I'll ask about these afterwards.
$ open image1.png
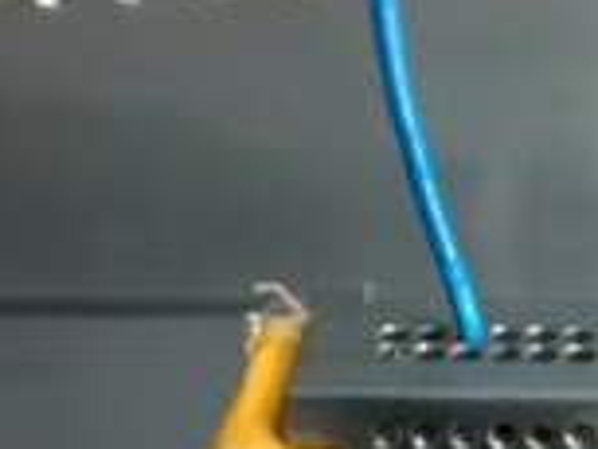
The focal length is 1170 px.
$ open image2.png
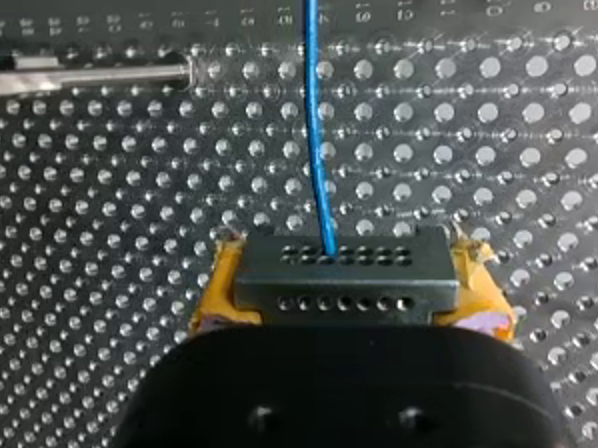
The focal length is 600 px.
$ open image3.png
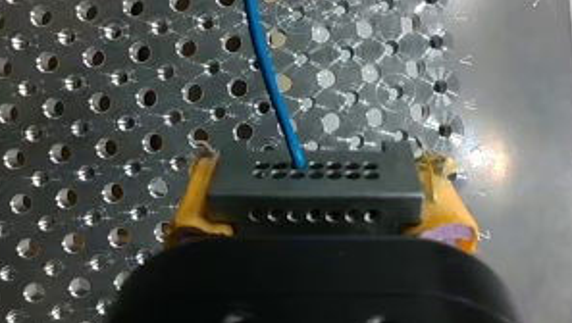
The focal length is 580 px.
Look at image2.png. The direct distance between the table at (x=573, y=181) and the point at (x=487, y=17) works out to 8 cm.
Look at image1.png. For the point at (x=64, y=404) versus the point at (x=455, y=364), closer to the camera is the point at (x=455, y=364).
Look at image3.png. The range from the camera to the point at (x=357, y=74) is 26 cm.
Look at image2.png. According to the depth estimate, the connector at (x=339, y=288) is 11 cm from the camera.
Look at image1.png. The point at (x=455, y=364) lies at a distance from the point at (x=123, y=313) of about 17 cm.
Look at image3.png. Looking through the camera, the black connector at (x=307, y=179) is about 12 cm away.
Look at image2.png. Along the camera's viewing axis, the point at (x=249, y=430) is 7 cm out.
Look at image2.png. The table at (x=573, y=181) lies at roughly 27 cm from the camera.
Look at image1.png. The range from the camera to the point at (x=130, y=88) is 27 cm.
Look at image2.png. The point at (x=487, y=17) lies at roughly 26 cm from the camera.
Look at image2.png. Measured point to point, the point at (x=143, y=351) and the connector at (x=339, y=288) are 31 cm apart.
